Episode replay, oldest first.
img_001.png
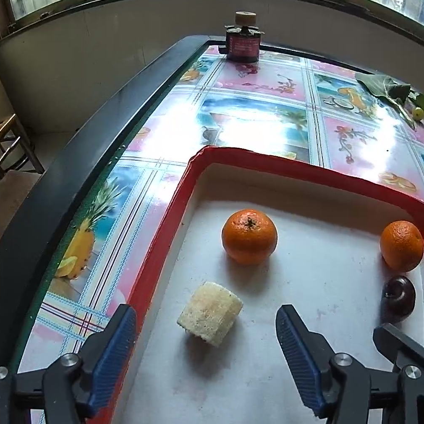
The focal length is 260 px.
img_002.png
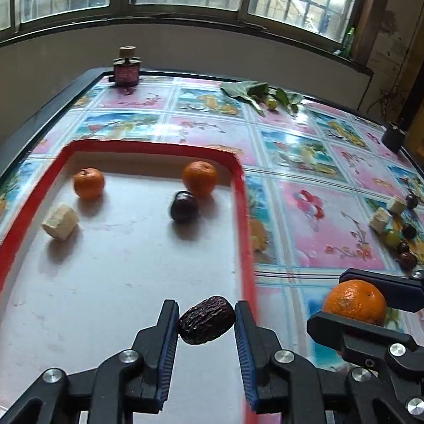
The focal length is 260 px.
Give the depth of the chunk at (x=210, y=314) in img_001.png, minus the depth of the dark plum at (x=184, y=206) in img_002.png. -10.6 cm
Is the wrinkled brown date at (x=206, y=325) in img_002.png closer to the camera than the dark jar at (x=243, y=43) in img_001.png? yep
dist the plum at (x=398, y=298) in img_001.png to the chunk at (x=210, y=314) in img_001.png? 11.8 cm
